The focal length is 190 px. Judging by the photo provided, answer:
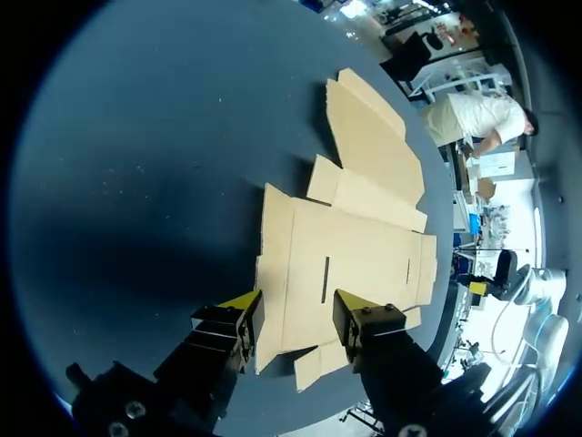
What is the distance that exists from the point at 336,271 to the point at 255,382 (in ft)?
0.435

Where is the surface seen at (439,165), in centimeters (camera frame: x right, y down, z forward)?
(46.2, -19.6, 48.2)

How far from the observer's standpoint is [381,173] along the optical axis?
0.226m

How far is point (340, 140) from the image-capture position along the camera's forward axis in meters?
0.182

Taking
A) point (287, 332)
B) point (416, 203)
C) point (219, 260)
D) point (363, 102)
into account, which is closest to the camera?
point (219, 260)

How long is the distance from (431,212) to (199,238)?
1.501 feet

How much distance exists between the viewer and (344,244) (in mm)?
186

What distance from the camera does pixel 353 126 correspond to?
0.656ft

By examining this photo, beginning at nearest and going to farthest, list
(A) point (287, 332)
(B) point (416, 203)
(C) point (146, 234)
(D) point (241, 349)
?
1. (D) point (241, 349)
2. (C) point (146, 234)
3. (A) point (287, 332)
4. (B) point (416, 203)

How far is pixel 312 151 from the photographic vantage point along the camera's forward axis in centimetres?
16.9

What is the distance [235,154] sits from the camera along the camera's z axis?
12.7 centimetres

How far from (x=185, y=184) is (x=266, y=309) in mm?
104

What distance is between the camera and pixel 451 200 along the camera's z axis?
1.857ft

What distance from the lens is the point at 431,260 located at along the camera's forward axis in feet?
0.972

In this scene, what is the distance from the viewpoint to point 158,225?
96 mm

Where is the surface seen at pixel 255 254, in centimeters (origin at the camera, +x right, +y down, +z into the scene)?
(-3.1, 2.1, 13.4)

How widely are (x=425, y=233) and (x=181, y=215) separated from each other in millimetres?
407

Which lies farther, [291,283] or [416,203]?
[416,203]

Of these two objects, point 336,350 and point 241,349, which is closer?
point 241,349

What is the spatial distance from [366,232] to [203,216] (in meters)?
0.169

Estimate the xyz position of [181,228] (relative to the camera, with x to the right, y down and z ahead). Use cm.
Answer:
(-7.5, 0.3, 10.5)

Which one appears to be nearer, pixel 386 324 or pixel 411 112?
pixel 386 324

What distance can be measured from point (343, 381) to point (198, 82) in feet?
1.187
